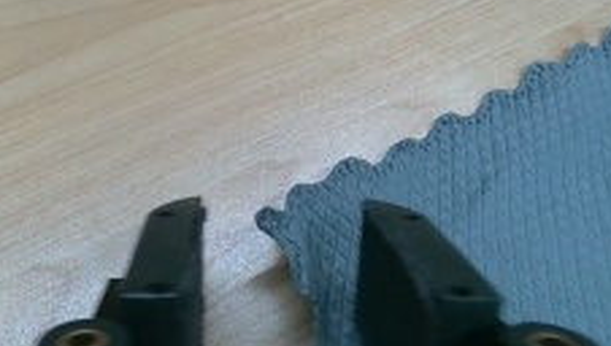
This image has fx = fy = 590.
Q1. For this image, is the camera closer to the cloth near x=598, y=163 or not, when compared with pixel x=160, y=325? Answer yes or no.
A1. No

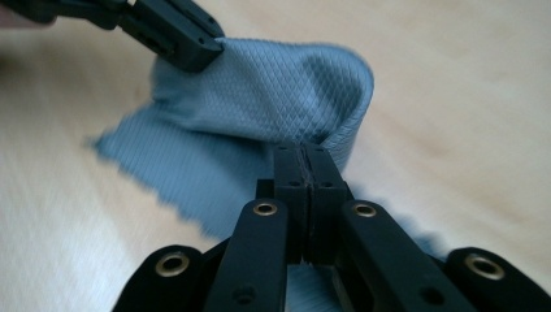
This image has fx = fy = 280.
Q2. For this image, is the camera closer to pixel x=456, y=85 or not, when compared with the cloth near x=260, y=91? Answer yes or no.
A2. No

